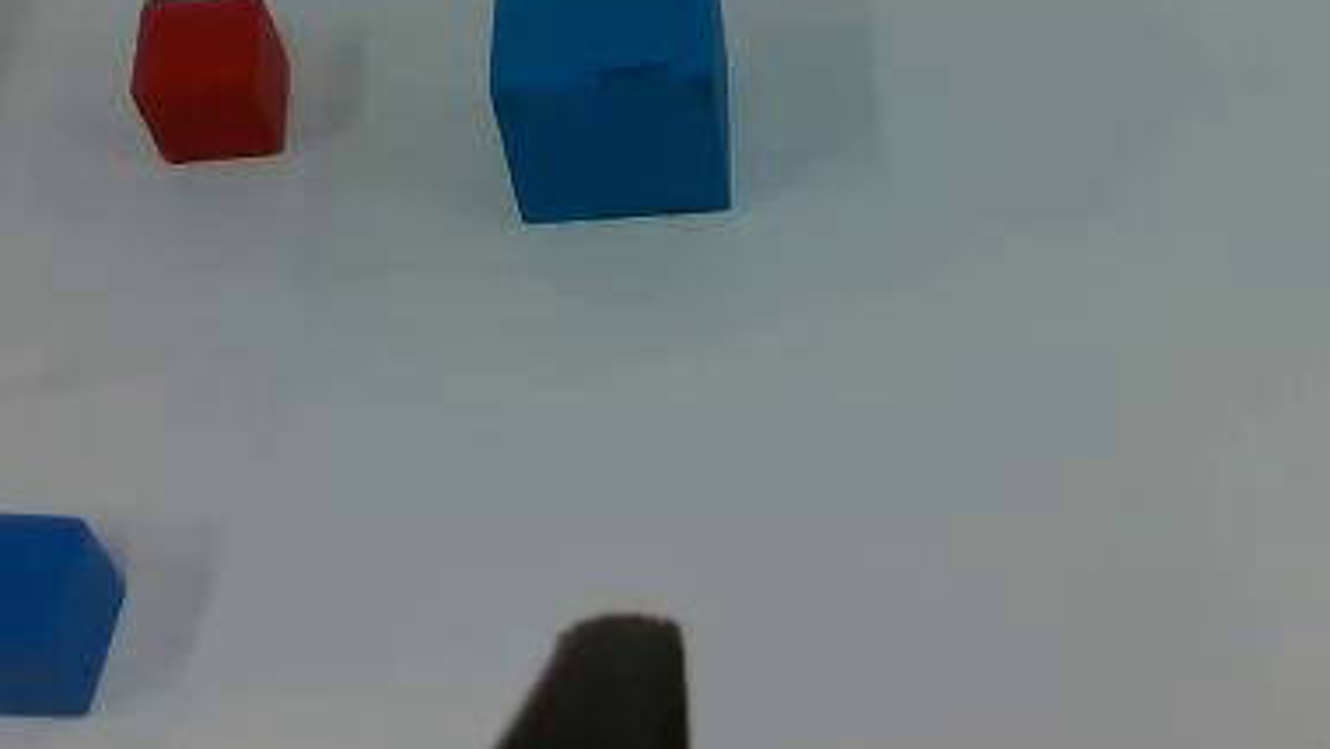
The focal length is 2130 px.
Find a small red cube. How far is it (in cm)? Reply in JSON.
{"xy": [211, 75], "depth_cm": 50.1}
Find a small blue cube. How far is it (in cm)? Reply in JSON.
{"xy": [8, 607], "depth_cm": 41.3}
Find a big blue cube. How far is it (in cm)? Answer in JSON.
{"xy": [610, 71], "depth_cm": 46.4}
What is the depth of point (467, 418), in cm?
46.7
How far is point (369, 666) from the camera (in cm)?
43.0
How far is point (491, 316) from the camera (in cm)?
48.5
